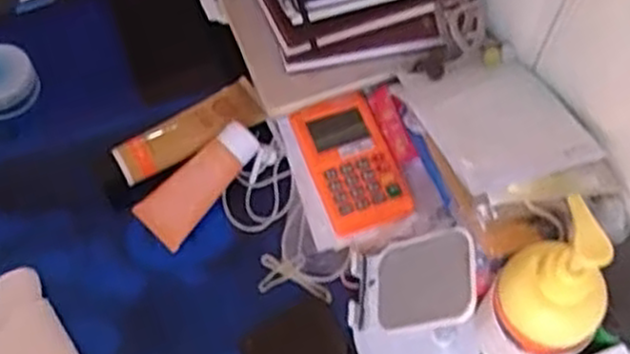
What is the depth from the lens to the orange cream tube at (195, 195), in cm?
64.0
